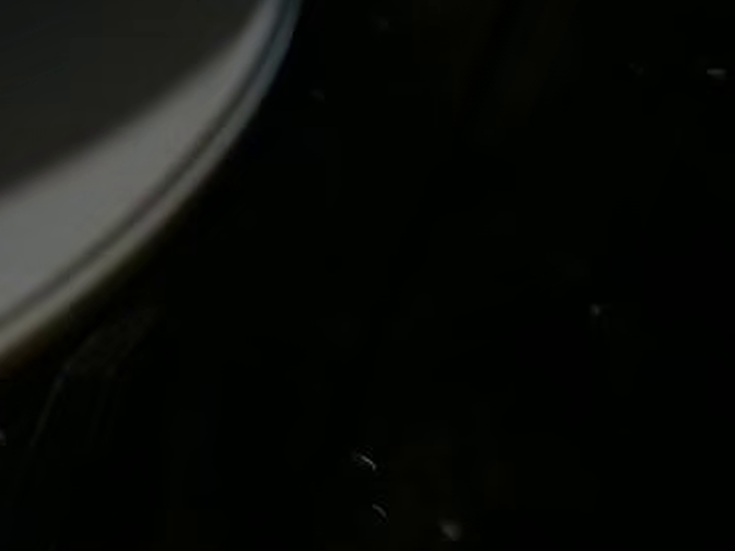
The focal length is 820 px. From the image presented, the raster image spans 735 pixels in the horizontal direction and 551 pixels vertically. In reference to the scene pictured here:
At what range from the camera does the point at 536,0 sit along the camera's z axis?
176 millimetres

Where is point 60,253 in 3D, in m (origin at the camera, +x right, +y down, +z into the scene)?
(-0.054, -0.004, 0.141)

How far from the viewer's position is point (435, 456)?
0.096 metres

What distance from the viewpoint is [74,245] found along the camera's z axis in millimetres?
141

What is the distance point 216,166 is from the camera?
15.7cm

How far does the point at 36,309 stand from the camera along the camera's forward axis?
0.137 m

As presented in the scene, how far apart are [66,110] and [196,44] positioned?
0.030 meters

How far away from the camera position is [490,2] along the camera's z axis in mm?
179

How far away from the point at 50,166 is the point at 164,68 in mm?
31

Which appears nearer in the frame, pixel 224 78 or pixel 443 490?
pixel 443 490

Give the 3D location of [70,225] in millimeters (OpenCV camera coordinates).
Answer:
(-53, -9, 143)

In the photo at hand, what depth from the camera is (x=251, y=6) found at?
0.171m

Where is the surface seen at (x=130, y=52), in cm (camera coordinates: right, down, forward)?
(-5.0, -4.7, 16.8)

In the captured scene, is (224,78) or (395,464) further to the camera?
(224,78)

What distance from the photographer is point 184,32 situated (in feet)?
0.556

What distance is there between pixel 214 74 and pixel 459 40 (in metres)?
0.053

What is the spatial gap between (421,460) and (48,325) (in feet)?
0.246

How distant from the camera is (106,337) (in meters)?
0.115
